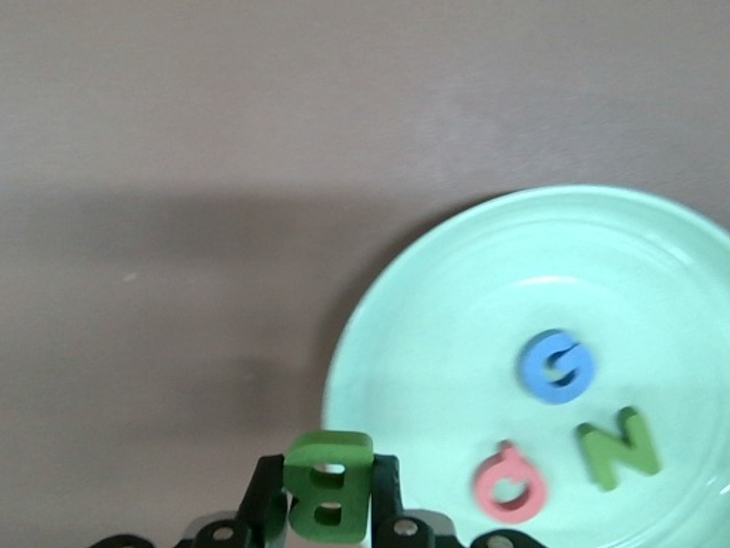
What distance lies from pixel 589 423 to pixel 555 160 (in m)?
0.117

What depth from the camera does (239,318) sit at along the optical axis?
9.67 inches

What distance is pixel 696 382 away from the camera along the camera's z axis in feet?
0.783

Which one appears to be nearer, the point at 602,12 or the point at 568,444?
the point at 602,12

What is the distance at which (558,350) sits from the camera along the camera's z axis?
236mm

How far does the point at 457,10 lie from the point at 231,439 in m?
0.211

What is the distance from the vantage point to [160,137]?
9.24 inches

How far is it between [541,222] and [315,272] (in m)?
0.098

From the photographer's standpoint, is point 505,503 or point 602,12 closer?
point 602,12

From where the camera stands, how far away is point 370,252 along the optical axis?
0.240 meters

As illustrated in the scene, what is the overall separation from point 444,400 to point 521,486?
0.181 ft

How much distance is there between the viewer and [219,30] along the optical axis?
228mm

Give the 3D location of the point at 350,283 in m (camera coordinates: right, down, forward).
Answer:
(-0.006, 0.004, 0.242)

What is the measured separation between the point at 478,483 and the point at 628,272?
0.113 meters

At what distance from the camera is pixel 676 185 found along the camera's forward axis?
0.233 metres

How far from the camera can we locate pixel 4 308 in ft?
0.811

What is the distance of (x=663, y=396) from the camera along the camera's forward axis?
24.1cm

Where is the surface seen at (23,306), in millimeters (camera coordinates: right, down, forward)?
(-155, 15, 247)

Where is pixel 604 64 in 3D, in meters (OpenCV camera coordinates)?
(0.098, -0.086, 0.226)

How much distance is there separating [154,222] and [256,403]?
3.65 inches
